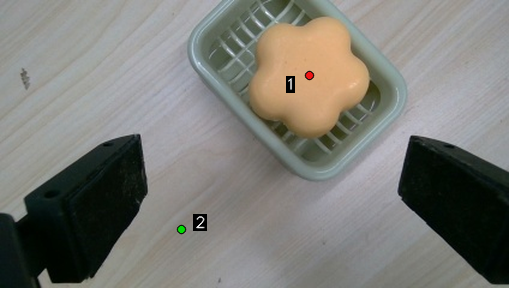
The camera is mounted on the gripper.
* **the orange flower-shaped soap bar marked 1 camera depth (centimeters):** 13
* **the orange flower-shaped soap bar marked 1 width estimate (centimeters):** 6
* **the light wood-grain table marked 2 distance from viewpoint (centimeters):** 19
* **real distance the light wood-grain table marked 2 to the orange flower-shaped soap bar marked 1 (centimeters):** 14
